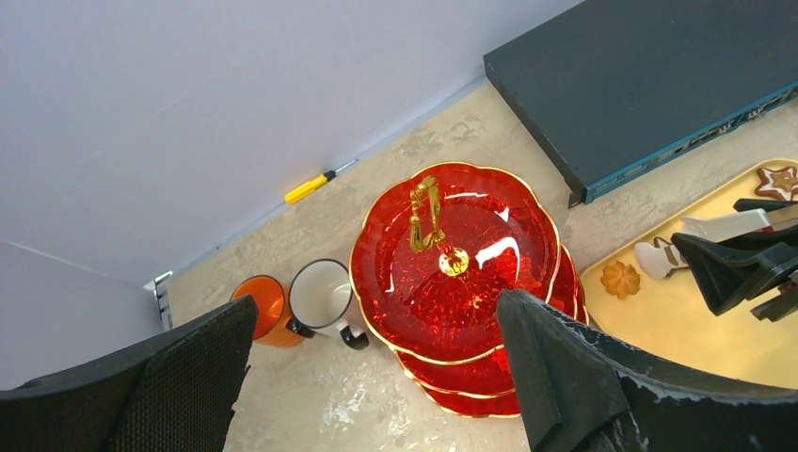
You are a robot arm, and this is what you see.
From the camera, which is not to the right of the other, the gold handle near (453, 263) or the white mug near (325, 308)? the white mug
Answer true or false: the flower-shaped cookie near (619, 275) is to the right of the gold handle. true
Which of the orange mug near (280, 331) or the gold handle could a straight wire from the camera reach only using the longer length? the orange mug
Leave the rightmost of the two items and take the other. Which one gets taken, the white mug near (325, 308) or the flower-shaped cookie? the white mug
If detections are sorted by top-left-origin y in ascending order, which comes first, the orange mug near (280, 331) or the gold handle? the gold handle
